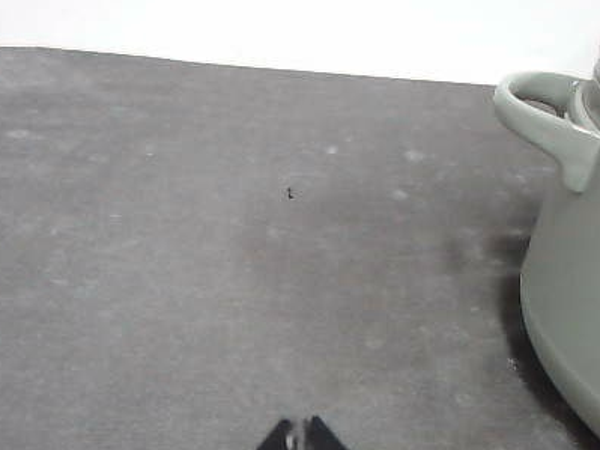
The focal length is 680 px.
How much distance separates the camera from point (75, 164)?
0.495m

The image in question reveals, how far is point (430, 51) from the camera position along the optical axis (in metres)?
0.719

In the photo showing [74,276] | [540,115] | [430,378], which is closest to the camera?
[540,115]

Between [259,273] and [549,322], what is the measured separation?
16.4 cm

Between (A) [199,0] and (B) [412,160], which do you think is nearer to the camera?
(B) [412,160]

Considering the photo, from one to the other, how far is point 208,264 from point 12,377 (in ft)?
0.410

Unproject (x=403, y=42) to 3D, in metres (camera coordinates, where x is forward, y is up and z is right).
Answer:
(0.715, 0.186, 0.106)

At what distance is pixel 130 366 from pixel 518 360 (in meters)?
0.185

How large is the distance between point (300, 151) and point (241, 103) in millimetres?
117

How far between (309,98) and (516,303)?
34.9 centimetres

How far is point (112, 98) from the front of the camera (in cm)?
62.2

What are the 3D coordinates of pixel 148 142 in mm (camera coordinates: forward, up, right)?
(541, 64, -118)

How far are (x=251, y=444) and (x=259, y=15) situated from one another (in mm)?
527

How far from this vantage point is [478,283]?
389 millimetres

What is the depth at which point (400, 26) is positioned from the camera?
0.707 meters

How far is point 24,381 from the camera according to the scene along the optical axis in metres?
0.297

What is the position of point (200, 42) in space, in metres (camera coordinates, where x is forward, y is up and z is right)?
(0.721, 0.187, -0.102)

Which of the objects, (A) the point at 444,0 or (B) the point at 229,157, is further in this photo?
(A) the point at 444,0

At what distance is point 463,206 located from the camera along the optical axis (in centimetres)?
47.7

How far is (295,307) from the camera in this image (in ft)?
1.175

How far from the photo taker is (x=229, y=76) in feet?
2.308

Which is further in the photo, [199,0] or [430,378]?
[199,0]

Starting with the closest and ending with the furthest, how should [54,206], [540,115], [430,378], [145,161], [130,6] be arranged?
[540,115] < [430,378] < [54,206] < [145,161] < [130,6]
